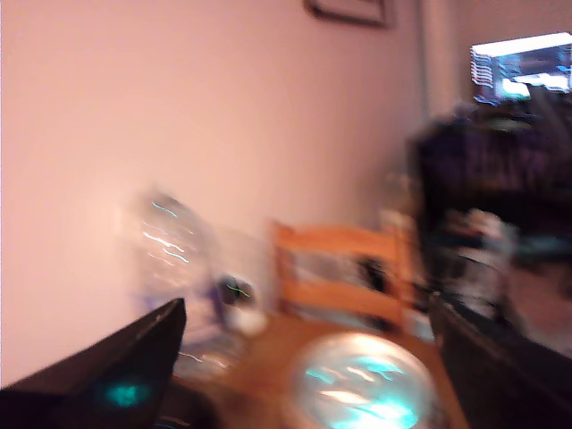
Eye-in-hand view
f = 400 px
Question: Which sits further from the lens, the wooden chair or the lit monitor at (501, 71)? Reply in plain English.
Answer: Of the lit monitor at (501, 71) and the wooden chair, the one sitting further away is the lit monitor.

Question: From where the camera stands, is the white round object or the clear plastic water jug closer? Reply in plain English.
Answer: Of the white round object and the clear plastic water jug, the shallower in depth is the clear plastic water jug.

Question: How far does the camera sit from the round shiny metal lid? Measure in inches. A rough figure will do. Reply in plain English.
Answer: The depth of the round shiny metal lid is 24 in.

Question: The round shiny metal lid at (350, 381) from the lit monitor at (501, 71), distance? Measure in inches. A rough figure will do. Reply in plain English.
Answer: The distance separating the round shiny metal lid at (350, 381) and the lit monitor at (501, 71) is roughly 94 in.

